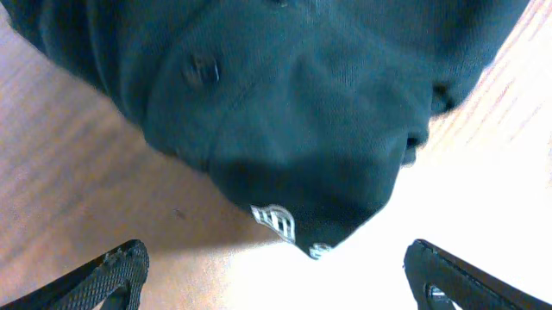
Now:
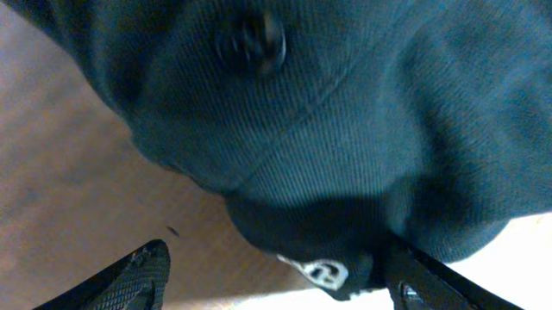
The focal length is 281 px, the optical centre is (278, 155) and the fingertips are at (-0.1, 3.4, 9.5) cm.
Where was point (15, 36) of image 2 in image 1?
[63, 87]
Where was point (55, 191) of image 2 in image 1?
[94, 194]
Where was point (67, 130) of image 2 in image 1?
[100, 150]
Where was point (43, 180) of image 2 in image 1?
[85, 187]
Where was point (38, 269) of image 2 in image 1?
[86, 250]
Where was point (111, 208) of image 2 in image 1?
[135, 202]
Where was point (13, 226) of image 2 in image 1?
[66, 221]
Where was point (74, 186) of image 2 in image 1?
[108, 189]
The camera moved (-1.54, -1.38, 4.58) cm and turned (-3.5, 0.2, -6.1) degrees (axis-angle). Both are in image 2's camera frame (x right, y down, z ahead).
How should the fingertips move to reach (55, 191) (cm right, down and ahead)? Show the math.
In image 1: (94, 194)
Lens distortion: small
Without the rotation = (94, 194) rotated by (3.5, -0.2, 6.1) degrees = (91, 157)
Parallax in x = 91 − 55 = 36 px
Pixels from centre = 91 − 278 = -187 px
Depth = (focal length × move right − pixels from centre × move ahead) ÷ parallax = (281 × (-1.54) − (-187) × 4.58) ÷ 36 = (-432.74 − (-856.46)) ÷ 36 = 423.72 ÷ 36 = 11.8 cm
Right of the camera = (x − centre x) × depth ÷ focal length = (55 − 278) × 11.8 ÷ 281 = -9.4 cm
Down from the camera = (y − centre y) × depth ÷ focal length = (191 − 155) × 11.8 ÷ 281 = 1.5 cm
Offset = (right, down, depth) − fingertips = (-9.4, 1.5, 11.8) − (-0.1, 3.4, 9.5) = (-9.3, -1.9, 2.3) cm
Between the fingers? no
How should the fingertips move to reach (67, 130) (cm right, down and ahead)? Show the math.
In image 1: (100, 150)
Lens distortion: small
Without the rotation = (100, 150) rotated by (3.5, -0.2, 6.1) degrees = (100, 114)
Parallax in x = 100 − 67 = 33 px
Pixels from centre = 100 − 278 = -178 px
Depth = (focal length × move right − pixels from centre × move ahead) ÷ parallax = (281 × (-1.54) − (-178) × 4.58) ÷ 33 = (-432.74 − (-815.24)) ÷ 33 = 382.5 ÷ 33 = 11.6 cm
Right of the camera = (x − centre x) × depth ÷ focal length = (67 − 278) × 11.6 ÷ 281 = -8.7 cm
Down from the camera = (y − centre y) × depth ÷ focal length = (130 − 155) × 11.6 ÷ 281 = -1.0 cm
Offset = (right, down, depth) − fingertips = (-8.7, -1.0, 11.6) − (-0.1, 3.4, 9.5) = (-8.6, -4.4, 2.1) cm
Between the fingers? no
